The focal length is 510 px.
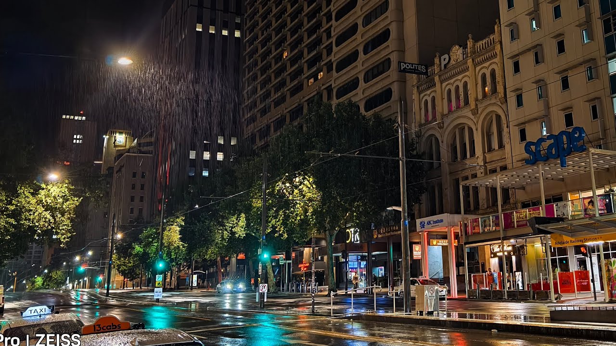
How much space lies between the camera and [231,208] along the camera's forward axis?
1941 inches

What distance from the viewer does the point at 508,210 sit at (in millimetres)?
38062

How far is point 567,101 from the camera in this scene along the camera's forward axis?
3388cm

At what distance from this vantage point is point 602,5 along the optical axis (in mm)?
32094

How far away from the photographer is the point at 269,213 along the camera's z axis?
1693 inches

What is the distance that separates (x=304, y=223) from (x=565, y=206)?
20.5 metres

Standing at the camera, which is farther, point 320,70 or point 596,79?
point 320,70

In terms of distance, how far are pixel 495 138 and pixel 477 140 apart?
1.63m

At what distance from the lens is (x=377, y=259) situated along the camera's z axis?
5234cm

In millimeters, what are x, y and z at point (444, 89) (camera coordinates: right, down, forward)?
(12129, -7423, 45406)

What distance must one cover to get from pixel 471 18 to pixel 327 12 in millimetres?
21960

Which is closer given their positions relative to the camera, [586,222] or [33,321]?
[33,321]

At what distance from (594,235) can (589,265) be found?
23.3 feet

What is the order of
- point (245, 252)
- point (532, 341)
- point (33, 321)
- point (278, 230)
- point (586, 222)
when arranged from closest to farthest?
point (33, 321) < point (532, 341) < point (586, 222) < point (278, 230) < point (245, 252)

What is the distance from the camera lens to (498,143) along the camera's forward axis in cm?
4012

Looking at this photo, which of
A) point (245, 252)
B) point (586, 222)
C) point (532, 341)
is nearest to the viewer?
point (532, 341)

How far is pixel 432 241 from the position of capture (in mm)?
39531

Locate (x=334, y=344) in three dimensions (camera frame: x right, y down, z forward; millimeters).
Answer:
(623, 4013, 11914)

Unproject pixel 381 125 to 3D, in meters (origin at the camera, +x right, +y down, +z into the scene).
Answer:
(6.27, -4.07, 43.38)

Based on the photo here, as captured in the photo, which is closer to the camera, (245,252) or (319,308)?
(319,308)

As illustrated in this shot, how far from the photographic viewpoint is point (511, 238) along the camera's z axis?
3033 centimetres

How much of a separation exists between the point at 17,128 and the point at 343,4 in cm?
4562

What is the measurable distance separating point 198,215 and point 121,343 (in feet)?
210
